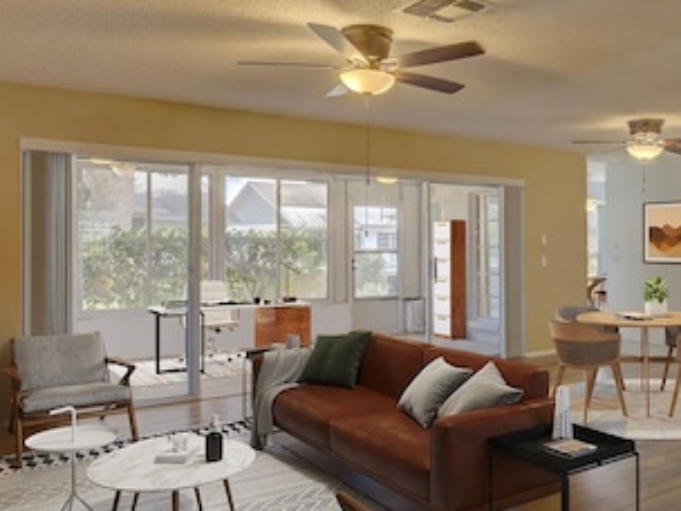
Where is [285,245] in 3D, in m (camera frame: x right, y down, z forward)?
(-0.62, -0.14, 8.91)

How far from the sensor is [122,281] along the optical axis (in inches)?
321

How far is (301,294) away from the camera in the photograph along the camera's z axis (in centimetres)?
910

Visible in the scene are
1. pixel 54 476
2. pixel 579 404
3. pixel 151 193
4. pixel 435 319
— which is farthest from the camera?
pixel 435 319

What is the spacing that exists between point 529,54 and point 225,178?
4.14m

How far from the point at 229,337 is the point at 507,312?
3.38 metres

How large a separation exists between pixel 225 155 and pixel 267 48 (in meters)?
2.22

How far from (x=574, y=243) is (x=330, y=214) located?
316cm

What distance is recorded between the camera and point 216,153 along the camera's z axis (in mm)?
6437

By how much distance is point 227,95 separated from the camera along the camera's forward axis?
231 inches

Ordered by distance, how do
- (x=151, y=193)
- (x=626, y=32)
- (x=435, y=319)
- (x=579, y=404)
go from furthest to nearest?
(x=435, y=319) > (x=151, y=193) > (x=579, y=404) > (x=626, y=32)

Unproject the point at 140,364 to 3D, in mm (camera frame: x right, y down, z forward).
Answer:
(-2179, 1190, 8542)

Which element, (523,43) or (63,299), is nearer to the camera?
(523,43)

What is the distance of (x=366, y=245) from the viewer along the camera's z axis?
917cm

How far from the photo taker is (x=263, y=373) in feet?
17.1

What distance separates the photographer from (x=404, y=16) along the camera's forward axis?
3621 mm

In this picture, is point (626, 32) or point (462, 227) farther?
point (462, 227)

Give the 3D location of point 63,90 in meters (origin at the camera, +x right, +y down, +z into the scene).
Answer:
(-2.09, -1.29, 5.83)

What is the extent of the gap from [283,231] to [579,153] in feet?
12.6

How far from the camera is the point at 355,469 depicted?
404 centimetres

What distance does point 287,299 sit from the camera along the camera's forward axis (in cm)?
894

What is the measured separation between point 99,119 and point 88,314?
289 centimetres
